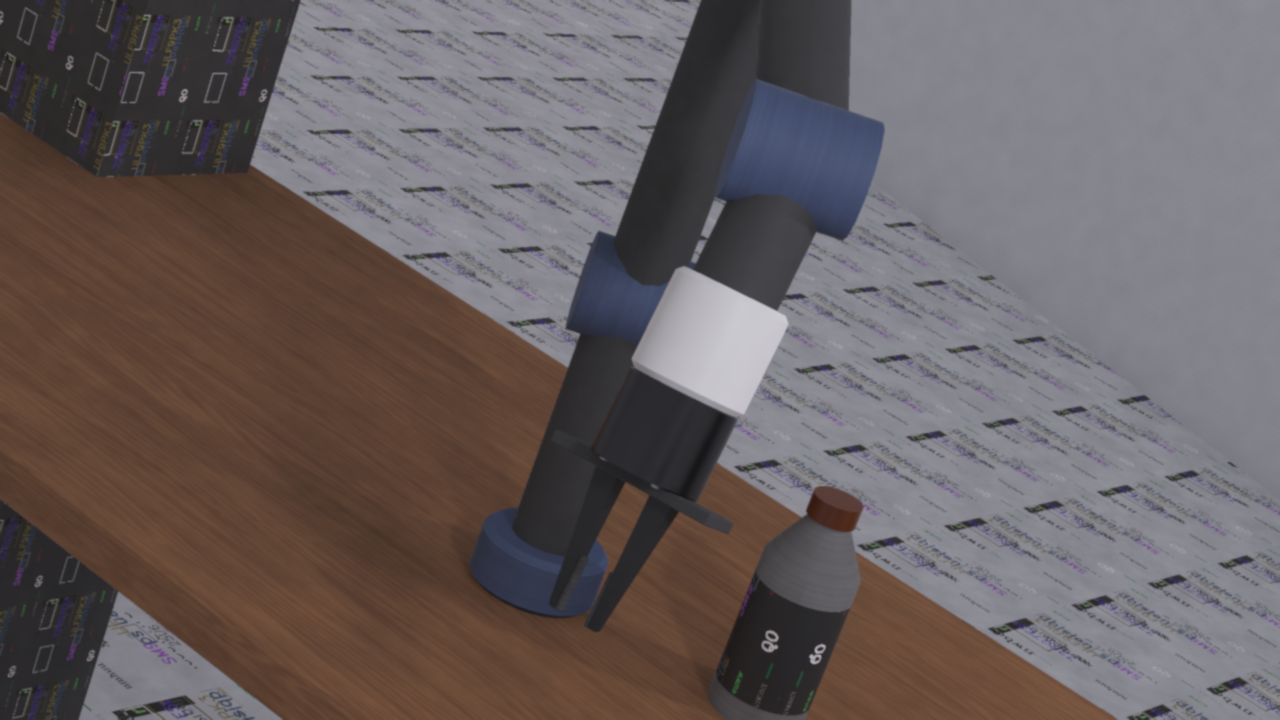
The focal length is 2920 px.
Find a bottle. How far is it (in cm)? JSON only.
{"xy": [791, 614], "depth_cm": 164.8}
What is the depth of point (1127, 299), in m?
5.323
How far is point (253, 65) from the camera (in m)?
2.225
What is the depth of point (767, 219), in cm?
138.1
